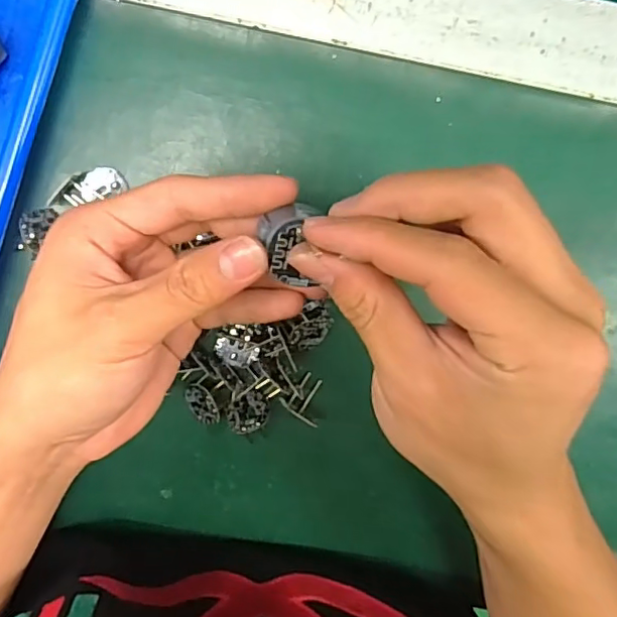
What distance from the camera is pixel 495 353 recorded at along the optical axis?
17.2 centimetres

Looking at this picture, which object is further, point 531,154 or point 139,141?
point 531,154

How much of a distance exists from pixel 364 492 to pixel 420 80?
230 mm

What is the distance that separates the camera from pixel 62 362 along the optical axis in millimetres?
190

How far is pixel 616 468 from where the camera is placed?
1.192ft

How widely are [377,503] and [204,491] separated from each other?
99 mm

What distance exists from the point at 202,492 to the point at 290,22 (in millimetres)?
261

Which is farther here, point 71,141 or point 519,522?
point 71,141

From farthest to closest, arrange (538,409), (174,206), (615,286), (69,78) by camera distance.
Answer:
(615,286), (69,78), (174,206), (538,409)

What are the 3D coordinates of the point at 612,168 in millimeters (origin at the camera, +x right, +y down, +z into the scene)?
(164, -77, 333)

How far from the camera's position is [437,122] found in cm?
31.4

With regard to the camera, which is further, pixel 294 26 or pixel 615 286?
pixel 615 286

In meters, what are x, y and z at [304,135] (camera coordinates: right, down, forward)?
(-0.003, -0.093, 0.303)

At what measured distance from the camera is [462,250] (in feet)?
0.555

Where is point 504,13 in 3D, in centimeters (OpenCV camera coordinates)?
(10.1, -15.4, 30.4)

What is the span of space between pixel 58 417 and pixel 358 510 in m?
0.204

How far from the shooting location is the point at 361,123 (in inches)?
12.04

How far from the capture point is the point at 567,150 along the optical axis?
1.077ft

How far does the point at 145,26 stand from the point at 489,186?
8.03 inches

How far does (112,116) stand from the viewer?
288 millimetres

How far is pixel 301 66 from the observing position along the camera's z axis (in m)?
0.295

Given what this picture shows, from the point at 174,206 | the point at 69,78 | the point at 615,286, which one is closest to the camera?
the point at 174,206

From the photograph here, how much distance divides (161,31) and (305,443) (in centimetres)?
23.7
